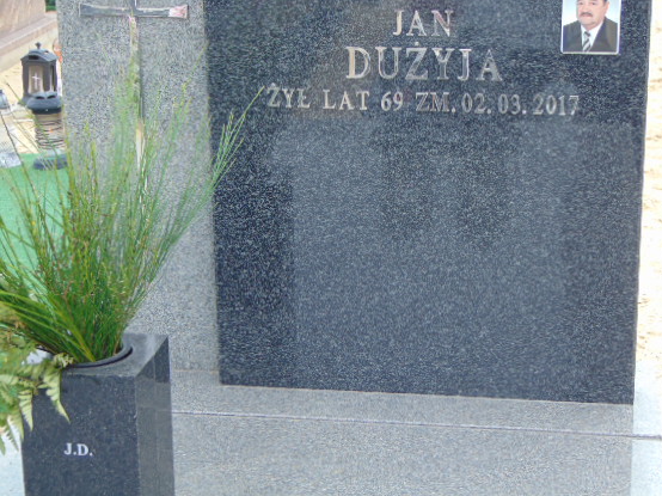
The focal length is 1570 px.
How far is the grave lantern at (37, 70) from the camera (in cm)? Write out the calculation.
Endpoints: (39, 43), (22, 104)
Real size ≈ 26.7 cm
Apparent size = sqrt((39 - 22)^2 + (104 - 43)^2) = 63 px
Distance = focal length * real size / apparent size = 1570 * 26.7 / 63 = 665.4 cm
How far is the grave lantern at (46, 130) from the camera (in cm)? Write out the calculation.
Endpoints: (43, 91), (48, 170)
Real size ≈ 28.5 cm
Apparent size = sqrt((48 - 43)^2 + (170 - 91)^2) = 79 px
Distance = focal length * real size / apparent size = 1570 * 28.5 / 79 = 566.4 cm
